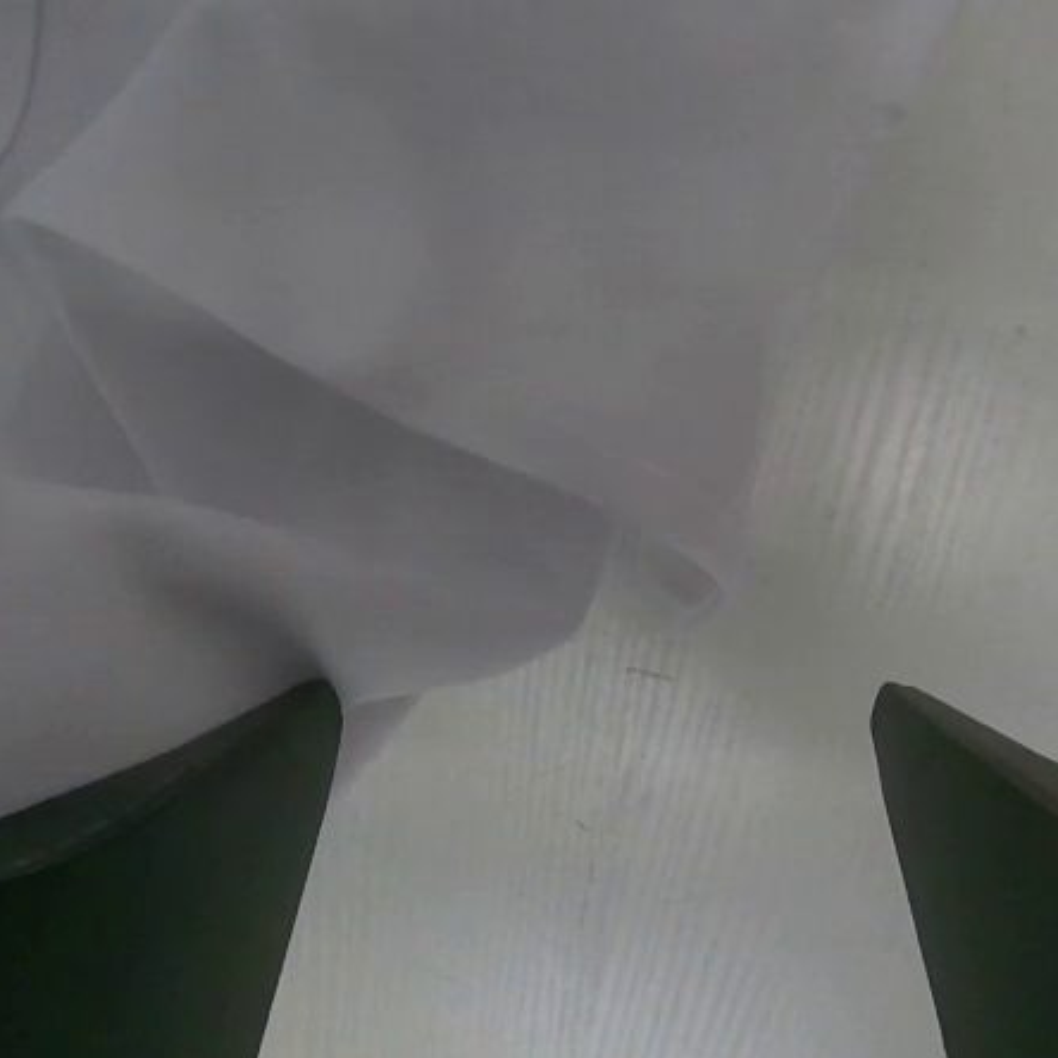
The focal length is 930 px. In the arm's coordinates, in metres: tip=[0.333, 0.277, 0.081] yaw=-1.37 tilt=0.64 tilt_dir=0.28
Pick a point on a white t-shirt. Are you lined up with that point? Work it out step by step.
White t-shirt: pixel (318, 358)
Going straight down, the gripper lands at: (617, 591)
Gap right in the image: about -0.058 m
Gap up in the image: about 0.053 m
Image right, in the arm's axes = (cos(yaw), sin(yaw)) = (cos(-1.37), sin(-1.37)) = (0.199, -0.980)
Image up, in the arm's axes = (-sin(yaw), cos(yaw)) = (0.980, 0.199)
Move = gap right * image right + gap up * image up = -0.058 * (0.199, -0.980) + 0.053 * (0.980, 0.199) = (0.040, 0.067) m
New position = tip + move = (0.333, 0.277) + (0.040, 0.067) = (0.373, 0.344) m
Distance to move = sqrt(0.040^2 + 0.067^2) = 0.078 m
Lined up (within 0.02 m)? 0.078 >= 0.02, so no
